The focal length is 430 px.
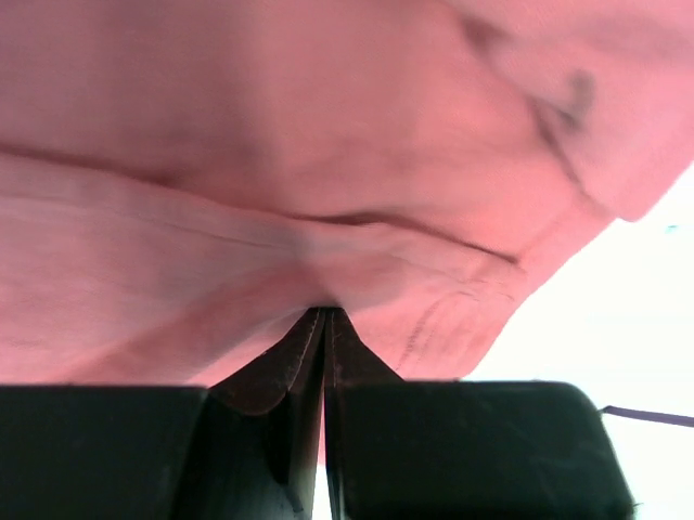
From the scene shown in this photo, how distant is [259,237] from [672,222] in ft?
0.58

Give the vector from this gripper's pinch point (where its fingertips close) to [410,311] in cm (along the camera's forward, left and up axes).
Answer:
(1.1, -3.1, 0.0)

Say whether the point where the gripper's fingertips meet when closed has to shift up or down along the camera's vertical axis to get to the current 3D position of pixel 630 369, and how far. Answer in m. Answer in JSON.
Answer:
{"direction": "down", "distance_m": 0.053}

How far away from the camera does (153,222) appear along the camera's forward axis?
0.11m

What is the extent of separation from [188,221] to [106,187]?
0.02 meters

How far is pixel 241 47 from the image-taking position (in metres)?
0.09

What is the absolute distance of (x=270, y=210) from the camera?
0.398 ft

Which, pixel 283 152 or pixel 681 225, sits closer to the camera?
pixel 283 152

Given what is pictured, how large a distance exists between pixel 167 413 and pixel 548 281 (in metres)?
0.18

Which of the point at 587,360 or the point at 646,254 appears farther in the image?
the point at 587,360

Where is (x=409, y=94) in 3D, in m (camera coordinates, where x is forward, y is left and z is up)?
(0.112, -0.018, 0.046)

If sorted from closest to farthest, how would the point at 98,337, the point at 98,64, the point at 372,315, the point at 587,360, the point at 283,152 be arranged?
the point at 98,64
the point at 283,152
the point at 98,337
the point at 372,315
the point at 587,360

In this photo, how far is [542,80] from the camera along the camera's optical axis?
0.12 m

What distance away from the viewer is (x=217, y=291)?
135 mm

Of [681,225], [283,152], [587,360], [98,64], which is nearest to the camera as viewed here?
[98,64]

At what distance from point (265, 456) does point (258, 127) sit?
0.08 meters

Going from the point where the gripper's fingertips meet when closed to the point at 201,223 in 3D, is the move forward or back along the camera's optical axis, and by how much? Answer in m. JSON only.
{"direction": "back", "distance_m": 0.032}

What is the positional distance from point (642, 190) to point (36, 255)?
188 mm

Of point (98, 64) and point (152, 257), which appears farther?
point (152, 257)

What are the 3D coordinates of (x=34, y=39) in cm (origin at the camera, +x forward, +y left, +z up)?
(8.0, 5.9, 4.3)

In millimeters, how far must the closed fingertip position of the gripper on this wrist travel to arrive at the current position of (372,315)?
18

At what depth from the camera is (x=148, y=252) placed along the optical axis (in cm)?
11.9

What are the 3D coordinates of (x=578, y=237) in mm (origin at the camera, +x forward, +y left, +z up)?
(163, -92, 11)

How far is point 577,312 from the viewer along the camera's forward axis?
21.0cm

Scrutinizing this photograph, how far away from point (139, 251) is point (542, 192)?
13.0 cm

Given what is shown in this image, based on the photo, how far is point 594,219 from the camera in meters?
0.16

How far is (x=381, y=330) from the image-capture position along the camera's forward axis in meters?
0.16
